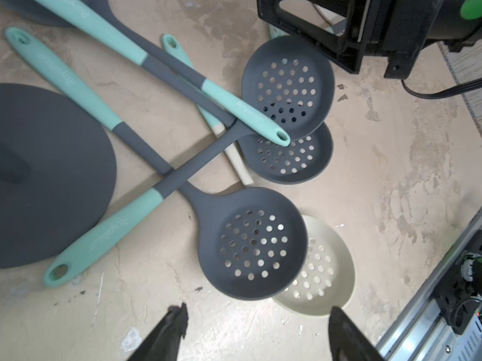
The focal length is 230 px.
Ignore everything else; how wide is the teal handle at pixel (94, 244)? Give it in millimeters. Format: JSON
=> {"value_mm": 21}
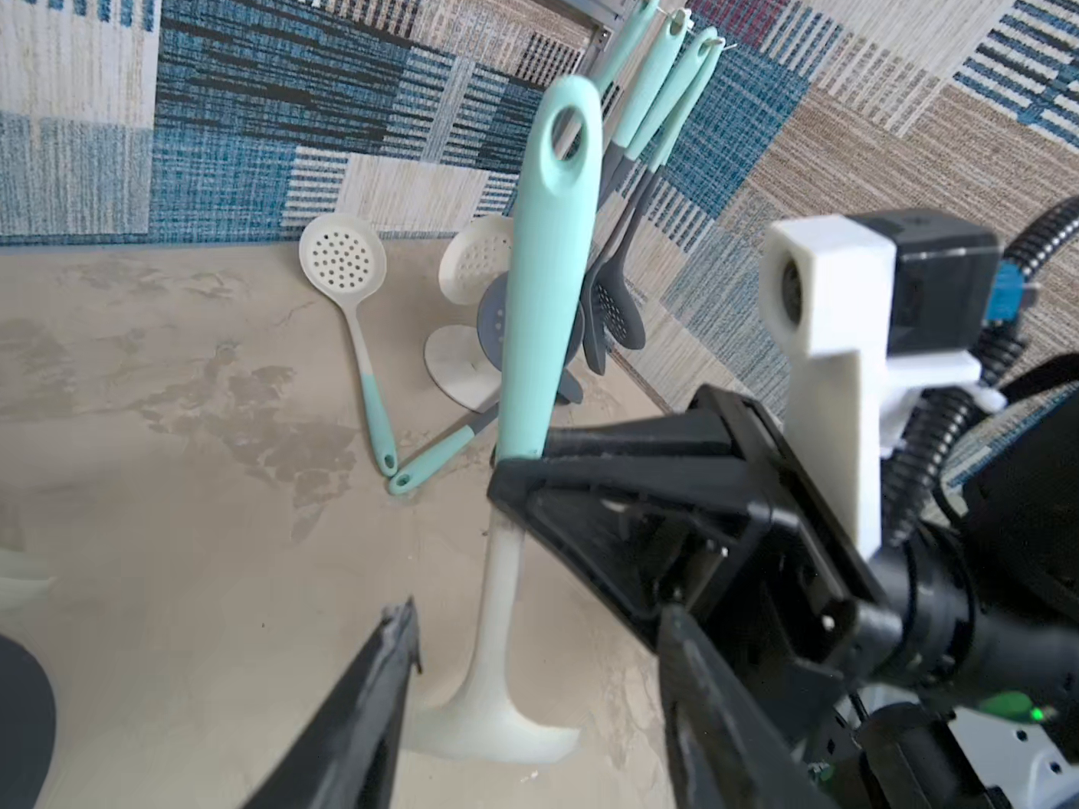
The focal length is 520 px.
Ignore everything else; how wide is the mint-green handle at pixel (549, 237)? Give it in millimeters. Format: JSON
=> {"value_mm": 20}
